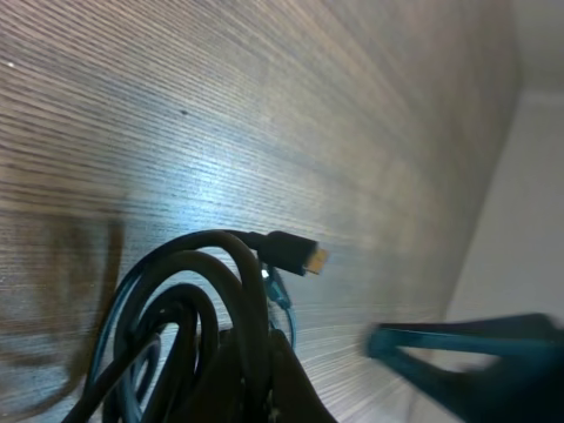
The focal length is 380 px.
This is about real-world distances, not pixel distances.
what is distance between the spot at pixel (0, 203) and the spot at pixel (281, 310)
=> My estimate is 217 mm.
Can you see whether the spot at pixel (347, 34) or the spot at pixel (0, 203) is farther from the camera?
=> The spot at pixel (347, 34) is the more distant one.
Say how far the spot at pixel (274, 79) is from the spot at pixel (507, 233).
=> Roughly 771 mm in a straight line.
For this image, determine the depth of the spot at pixel (274, 79).
=> 227 mm, roughly.
When you look at this picture and think about how far things are from the camera, which would you say is nearer, the spot at pixel (507, 233) or the spot at pixel (289, 303)?
=> Closer: the spot at pixel (289, 303)
Can you tell how far the spot at pixel (141, 60) is from the camera?
=> I'd estimate 159 mm.
